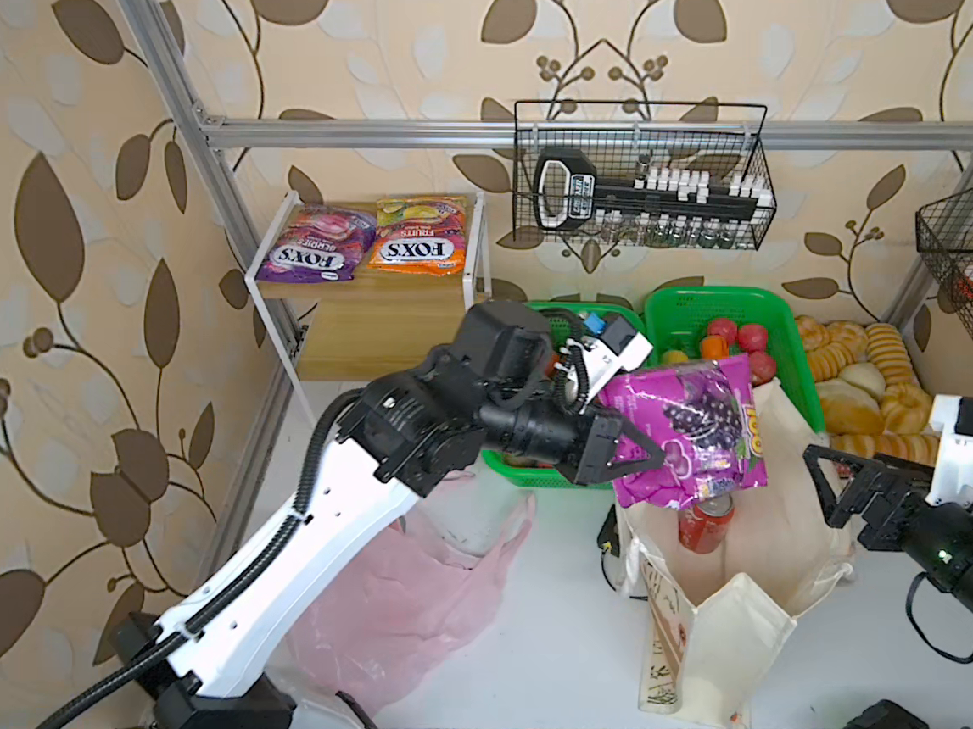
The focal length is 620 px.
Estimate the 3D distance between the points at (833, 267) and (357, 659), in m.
1.002
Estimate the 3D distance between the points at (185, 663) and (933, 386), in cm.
120.5
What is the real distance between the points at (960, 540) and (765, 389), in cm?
32.0
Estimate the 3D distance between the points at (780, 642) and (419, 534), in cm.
53.9
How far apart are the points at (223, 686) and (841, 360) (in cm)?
106.5
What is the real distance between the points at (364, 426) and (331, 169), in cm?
70.1
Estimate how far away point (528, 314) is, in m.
0.484
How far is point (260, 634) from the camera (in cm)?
41.0
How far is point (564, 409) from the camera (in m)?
0.519
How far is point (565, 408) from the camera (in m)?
0.519
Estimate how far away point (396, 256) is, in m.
0.827
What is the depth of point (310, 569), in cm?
41.1
